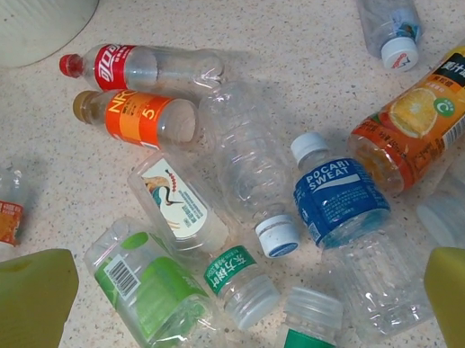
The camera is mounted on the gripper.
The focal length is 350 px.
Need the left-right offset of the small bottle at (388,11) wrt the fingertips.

right: 14.0 cm

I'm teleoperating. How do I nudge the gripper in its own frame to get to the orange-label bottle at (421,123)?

right: 13.2 cm, down: 3.7 cm, forward: 17.5 cm

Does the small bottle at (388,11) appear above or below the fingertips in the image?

above

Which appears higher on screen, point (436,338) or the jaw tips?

the jaw tips

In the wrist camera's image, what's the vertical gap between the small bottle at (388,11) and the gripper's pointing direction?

up: 3.0 cm

